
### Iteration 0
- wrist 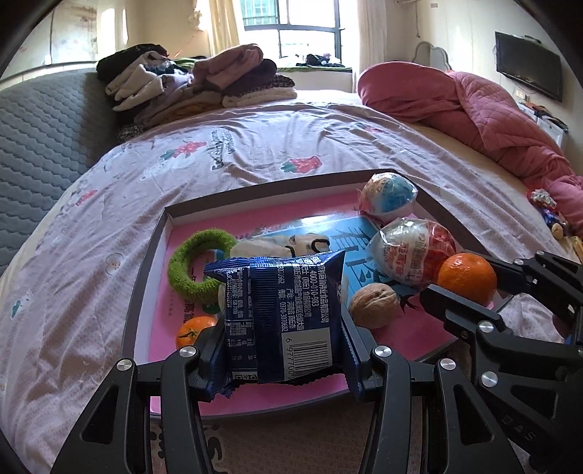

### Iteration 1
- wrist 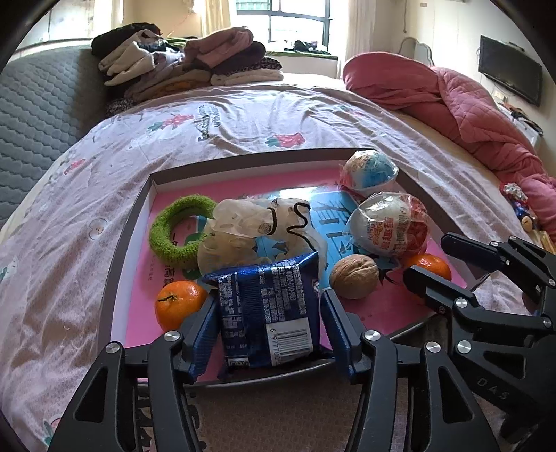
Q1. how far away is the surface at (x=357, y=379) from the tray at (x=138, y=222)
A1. 216 mm

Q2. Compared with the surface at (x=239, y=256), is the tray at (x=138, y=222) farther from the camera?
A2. yes

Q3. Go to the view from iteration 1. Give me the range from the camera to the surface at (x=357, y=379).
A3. 61 mm

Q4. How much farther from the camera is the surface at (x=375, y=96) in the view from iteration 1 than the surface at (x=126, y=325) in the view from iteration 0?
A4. 465 mm

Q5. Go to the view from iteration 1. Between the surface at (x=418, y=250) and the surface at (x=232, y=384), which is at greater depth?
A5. the surface at (x=418, y=250)

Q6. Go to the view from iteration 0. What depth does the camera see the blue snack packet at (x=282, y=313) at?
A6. 90 mm

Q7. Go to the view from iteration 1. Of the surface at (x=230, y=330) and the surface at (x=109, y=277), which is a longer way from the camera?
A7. the surface at (x=109, y=277)

